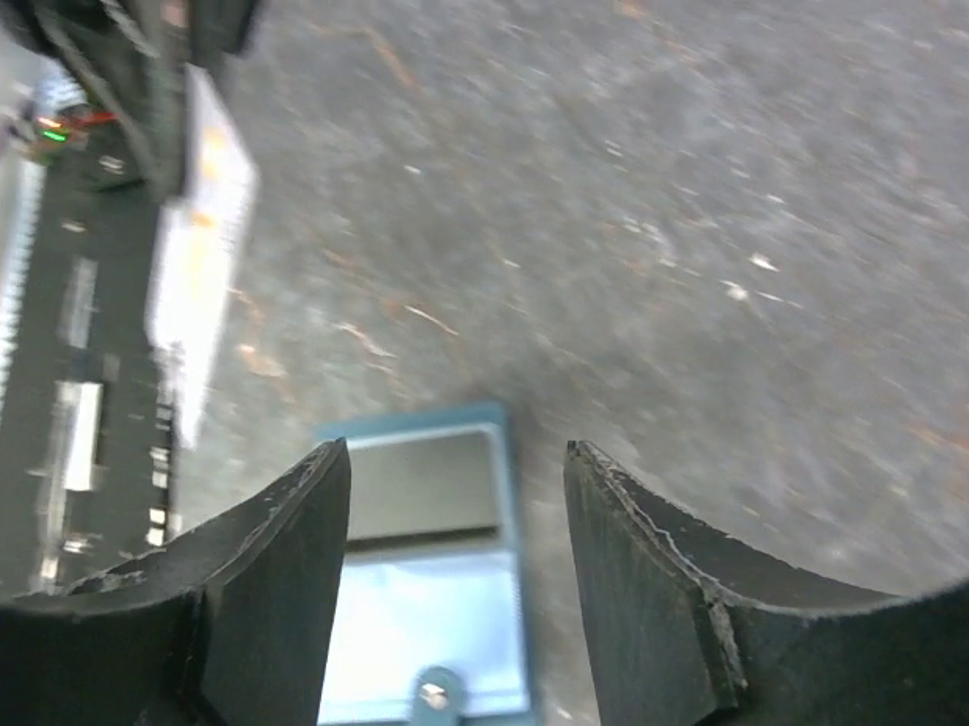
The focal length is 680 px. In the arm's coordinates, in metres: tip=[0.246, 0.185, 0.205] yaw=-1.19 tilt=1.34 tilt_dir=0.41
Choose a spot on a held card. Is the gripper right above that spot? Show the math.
Held card: pixel (203, 267)
Where the gripper would land: (512, 587)
Offset right in the image ~ -0.060 m
Offset up in the image ~ 0.044 m
Image right, in the arm's axes = (cos(yaw), sin(yaw)) = (cos(-1.19), sin(-1.19)) = (0.372, -0.928)
Image up, in the arm's axes = (-sin(yaw), cos(yaw)) = (0.928, 0.372)
Move = offset right * image right + offset up * image up = -0.060 * (0.372, -0.928) + 0.044 * (0.928, 0.372) = (0.019, 0.072) m
Target = tip + move = (0.246, 0.185) + (0.019, 0.072) = (0.265, 0.257) m
Length of the move = sqrt(0.019**2 + 0.072**2) = 0.074 m
Lined up (within 0.02 m)? 0.074 >= 0.02, so no
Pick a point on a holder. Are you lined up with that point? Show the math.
Holder: pixel (430, 565)
Where the gripper would land: (512, 587)
Offset right in the image ~ -0.040 m
Offset up in the image ~ 0.012 m
Image right, in the arm's axes = (cos(yaw), sin(yaw)) = (cos(-1.19), sin(-1.19)) = (0.372, -0.928)
Image up, in the arm's axes = (-sin(yaw), cos(yaw)) = (0.928, 0.372)
Move = offset right * image right + offset up * image up = -0.040 * (0.372, -0.928) + 0.012 * (0.928, 0.372) = (-0.004, 0.042) m
Target = tip + move = (0.246, 0.185) + (-0.004, 0.042) = (0.242, 0.227) m
Length of the move = sqrt((-0.004)**2 + 0.042**2) = 0.042 m
Lined up (within 0.02 m)? 0.042 >= 0.02, so no
